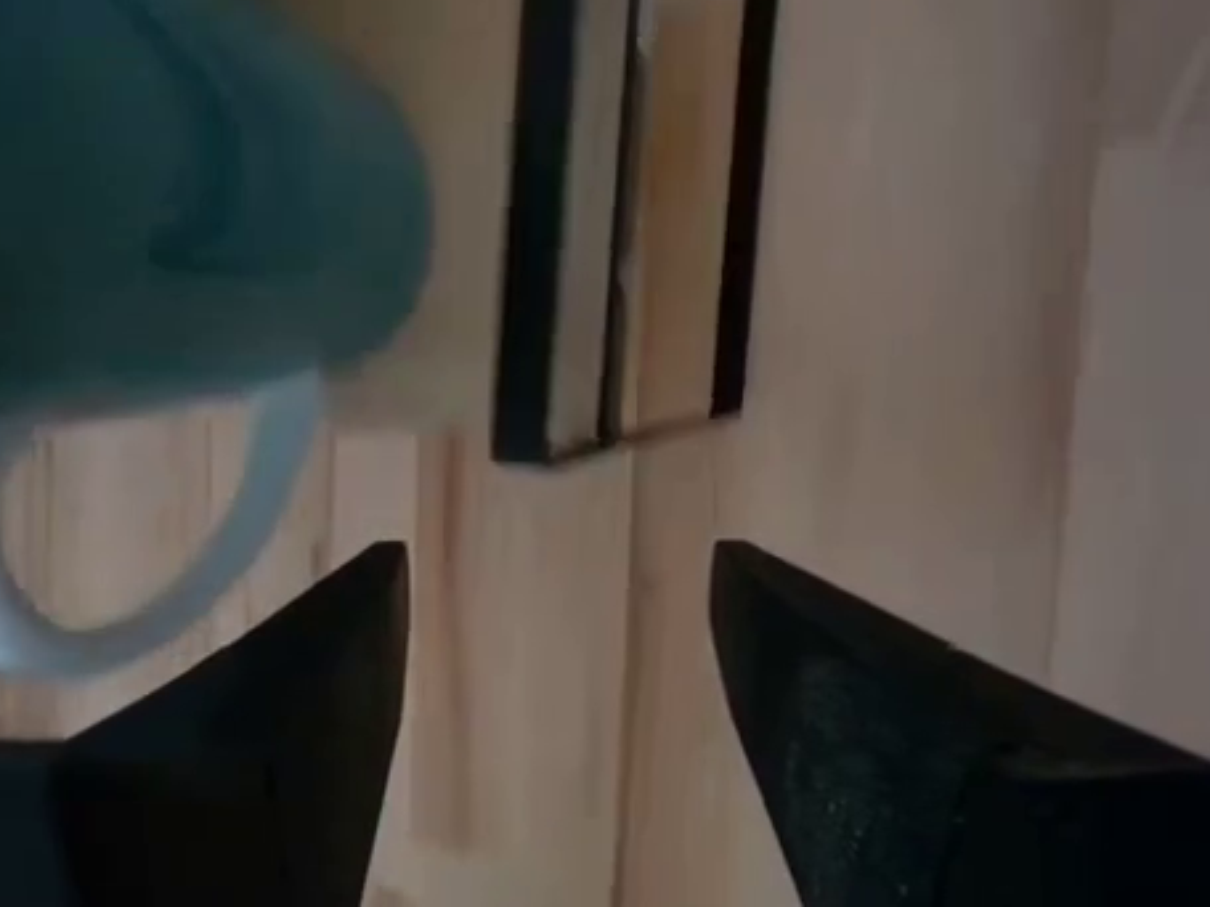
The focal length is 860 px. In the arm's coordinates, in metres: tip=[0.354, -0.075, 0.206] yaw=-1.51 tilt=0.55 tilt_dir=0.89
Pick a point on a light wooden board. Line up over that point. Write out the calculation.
Light wooden board: pixel (1028, 446)
Going straight down, the gripper lands at: (776, 501)
Offset right in the image ≈ 0.077 m
Offset up in the image ≈ 0.018 m
Image right, in the arm's axes = (cos(yaw), sin(yaw)) = (cos(-1.51), sin(-1.51)) = (0.061, -0.998)
Image up, in the arm's axes = (-sin(yaw), cos(yaw)) = (0.998, 0.061)
Move = offset right × image right + offset up × image up = 0.077 × (0.061, -0.998) + 0.018 × (0.998, 0.061) = (0.023, -0.076) m
New position = tip + move = (0.354, -0.075) + (0.023, -0.076) = (0.377, -0.151) m
Distance to move = √(0.023² + (-0.076)²) = 0.079 m
Already lined up (within 0.02 m)? 0.079 ≥ 0.02, so no
